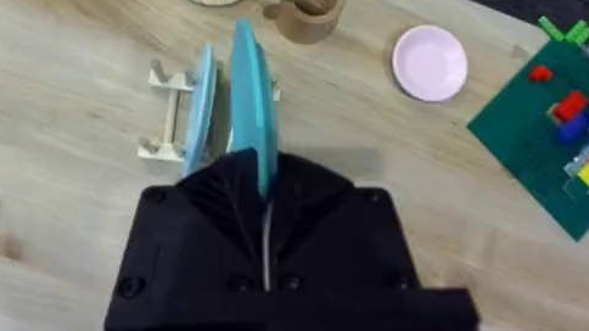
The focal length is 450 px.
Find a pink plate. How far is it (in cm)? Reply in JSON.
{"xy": [430, 56], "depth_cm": 46.0}
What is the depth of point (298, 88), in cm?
45.0
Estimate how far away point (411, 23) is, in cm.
47.4
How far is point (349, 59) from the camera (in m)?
0.461
